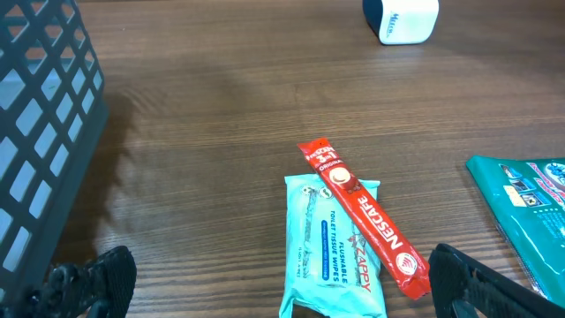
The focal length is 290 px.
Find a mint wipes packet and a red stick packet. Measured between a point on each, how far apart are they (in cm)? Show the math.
Mint wipes packet: pixel (332, 283), depth ≈ 18.9 cm
Red stick packet: pixel (407, 265), depth ≈ 19.8 cm
Gap across the image ≈ 5.5 cm
Depth gap = 19.8 - 18.9 = 0.9 cm
Total distance = √(gap across the image² + depth gap²) = √(5.5² + 0.9²) = 5.6 cm
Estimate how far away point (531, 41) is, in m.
0.477
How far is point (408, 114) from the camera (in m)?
0.350
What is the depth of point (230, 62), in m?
0.408
